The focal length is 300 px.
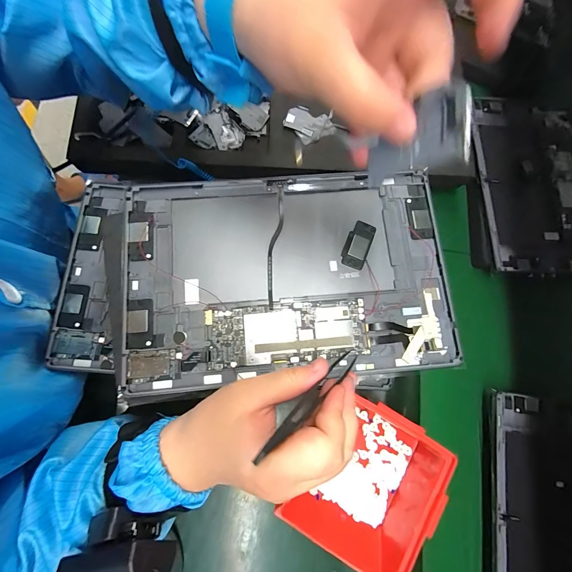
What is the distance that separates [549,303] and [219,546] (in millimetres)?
552

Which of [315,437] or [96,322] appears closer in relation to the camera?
[315,437]

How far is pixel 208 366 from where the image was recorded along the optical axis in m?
0.23

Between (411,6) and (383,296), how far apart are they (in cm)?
17.3

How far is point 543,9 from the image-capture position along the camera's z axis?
47.4 cm

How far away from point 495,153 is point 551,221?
11.7 centimetres

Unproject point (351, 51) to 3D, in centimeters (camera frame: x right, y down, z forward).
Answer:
(2.7, -9.7, 12.5)

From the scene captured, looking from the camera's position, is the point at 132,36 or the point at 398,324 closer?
the point at 132,36

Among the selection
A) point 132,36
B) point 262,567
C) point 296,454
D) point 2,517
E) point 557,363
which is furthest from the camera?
point 557,363

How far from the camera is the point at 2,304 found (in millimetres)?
189

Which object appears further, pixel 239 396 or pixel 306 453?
pixel 239 396

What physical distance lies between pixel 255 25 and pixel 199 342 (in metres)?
0.19

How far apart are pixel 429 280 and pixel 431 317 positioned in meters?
0.03

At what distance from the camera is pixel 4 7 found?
185 mm

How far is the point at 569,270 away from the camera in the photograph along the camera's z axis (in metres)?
0.38

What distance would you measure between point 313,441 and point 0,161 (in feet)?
0.89

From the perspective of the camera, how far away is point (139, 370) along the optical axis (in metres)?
0.22

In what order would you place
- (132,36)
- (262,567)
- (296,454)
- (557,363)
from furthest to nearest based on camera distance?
1. (557,363)
2. (262,567)
3. (132,36)
4. (296,454)

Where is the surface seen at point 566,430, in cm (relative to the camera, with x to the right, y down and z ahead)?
(31.3, 16.1, 33.4)

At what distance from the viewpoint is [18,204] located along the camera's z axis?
221 millimetres

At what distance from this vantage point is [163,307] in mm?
233

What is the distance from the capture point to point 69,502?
0.668 ft

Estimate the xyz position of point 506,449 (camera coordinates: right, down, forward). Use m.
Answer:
(0.242, 0.178, 0.328)
